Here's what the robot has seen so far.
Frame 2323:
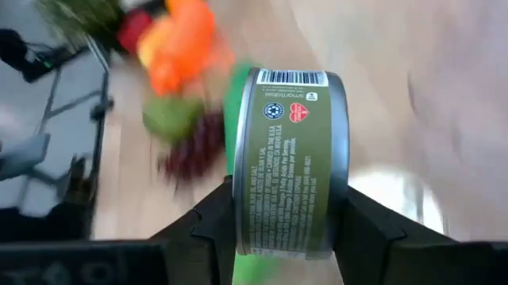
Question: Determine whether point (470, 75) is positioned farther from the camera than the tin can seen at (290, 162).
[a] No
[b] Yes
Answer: [b] Yes

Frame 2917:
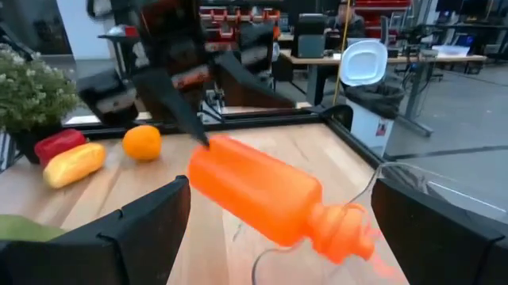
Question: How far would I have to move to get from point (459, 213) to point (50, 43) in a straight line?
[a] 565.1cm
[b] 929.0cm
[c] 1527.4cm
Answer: [a] 565.1cm

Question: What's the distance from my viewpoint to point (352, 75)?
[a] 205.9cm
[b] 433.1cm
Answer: [a] 205.9cm

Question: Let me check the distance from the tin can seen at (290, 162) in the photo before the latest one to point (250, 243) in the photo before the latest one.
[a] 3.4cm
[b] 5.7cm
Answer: [a] 3.4cm

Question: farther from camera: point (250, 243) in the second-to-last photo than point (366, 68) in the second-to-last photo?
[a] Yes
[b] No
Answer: [b] No

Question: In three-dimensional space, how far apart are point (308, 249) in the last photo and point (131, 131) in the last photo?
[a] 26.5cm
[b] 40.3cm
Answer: [b] 40.3cm

